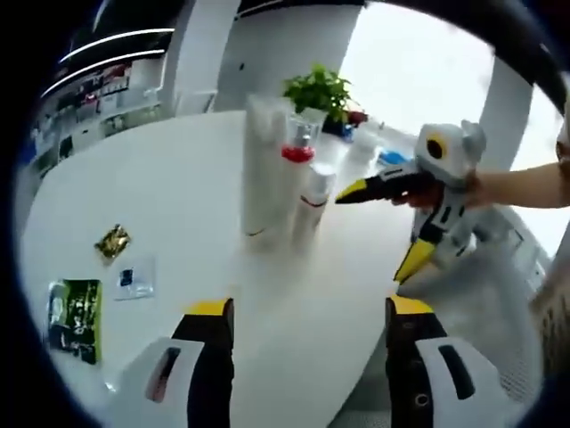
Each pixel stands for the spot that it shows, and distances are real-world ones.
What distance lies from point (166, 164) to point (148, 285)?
1.109 feet

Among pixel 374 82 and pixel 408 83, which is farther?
pixel 374 82

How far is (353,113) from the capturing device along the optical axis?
1167 millimetres

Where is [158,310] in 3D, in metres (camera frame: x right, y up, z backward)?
(-0.159, -0.101, -0.143)

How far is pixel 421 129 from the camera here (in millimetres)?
176

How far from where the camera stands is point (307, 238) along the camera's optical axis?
0.253 m

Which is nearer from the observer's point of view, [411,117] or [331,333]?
[331,333]

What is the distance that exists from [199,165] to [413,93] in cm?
224.6

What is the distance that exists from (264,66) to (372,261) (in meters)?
3.051

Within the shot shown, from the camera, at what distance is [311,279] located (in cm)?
23.7

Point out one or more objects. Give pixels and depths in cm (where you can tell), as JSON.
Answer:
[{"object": "green packet", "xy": [74, 316]}, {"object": "potted plant", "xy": [318, 89], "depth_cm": 76.1}, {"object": "white table", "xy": [160, 178], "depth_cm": 31.7}, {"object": "gold sachet", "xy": [112, 241]}, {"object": "red band", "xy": [313, 201]}, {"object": "tall white tube", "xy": [264, 169], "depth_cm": 18.3}]

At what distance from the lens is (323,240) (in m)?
0.300

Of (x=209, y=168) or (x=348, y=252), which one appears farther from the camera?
(x=209, y=168)

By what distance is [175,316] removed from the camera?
0.482 ft

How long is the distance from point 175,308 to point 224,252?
103 millimetres

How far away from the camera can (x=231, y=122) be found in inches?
30.68

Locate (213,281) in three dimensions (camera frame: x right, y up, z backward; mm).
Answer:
(-107, -74, -196)

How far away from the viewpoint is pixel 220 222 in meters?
0.273
